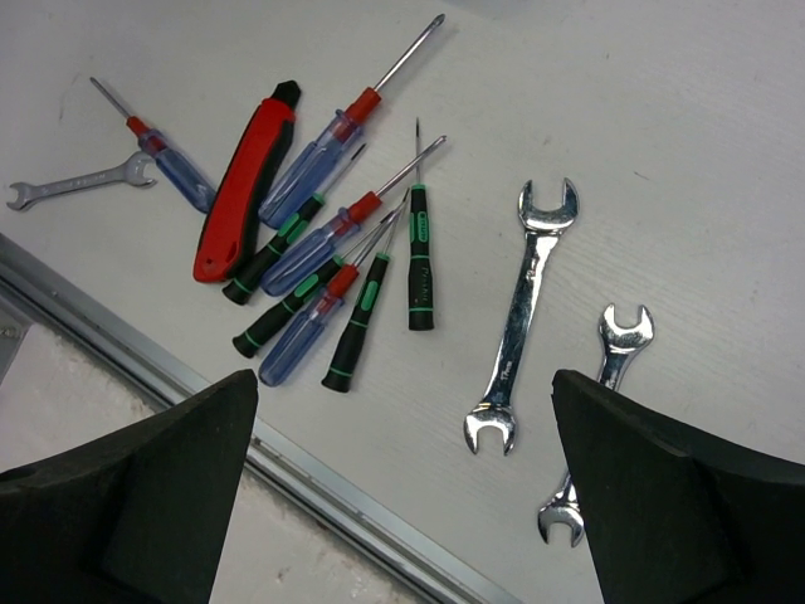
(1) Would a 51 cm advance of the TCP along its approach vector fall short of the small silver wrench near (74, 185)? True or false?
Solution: False.
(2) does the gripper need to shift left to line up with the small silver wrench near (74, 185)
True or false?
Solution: True.
